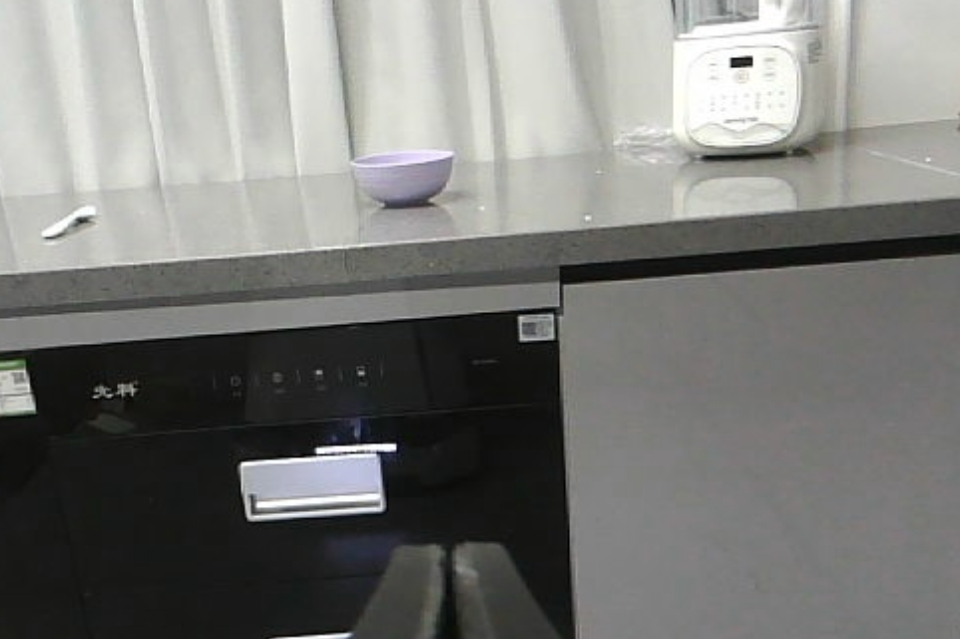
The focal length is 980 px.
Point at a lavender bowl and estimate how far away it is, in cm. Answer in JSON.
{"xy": [401, 178], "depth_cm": 121.9}
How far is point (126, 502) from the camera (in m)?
1.128
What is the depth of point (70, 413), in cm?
109.5
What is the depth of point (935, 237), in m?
1.035
